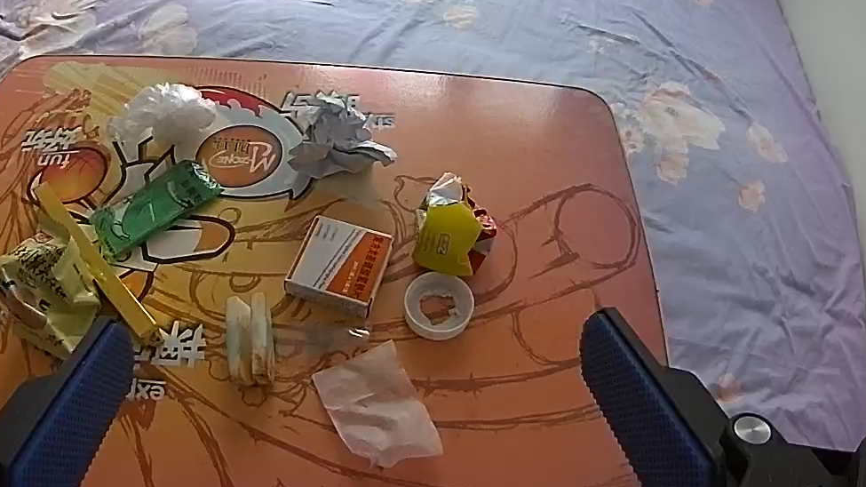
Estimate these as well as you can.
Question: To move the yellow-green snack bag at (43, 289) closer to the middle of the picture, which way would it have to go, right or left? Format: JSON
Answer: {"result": "right"}

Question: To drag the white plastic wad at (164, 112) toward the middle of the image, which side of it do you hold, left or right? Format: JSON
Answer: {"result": "right"}

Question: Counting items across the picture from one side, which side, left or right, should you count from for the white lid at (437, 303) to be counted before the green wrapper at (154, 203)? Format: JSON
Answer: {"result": "right"}

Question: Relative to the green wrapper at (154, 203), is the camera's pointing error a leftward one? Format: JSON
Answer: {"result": "no"}

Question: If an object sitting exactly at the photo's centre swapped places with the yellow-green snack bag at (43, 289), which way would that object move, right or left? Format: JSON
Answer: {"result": "left"}

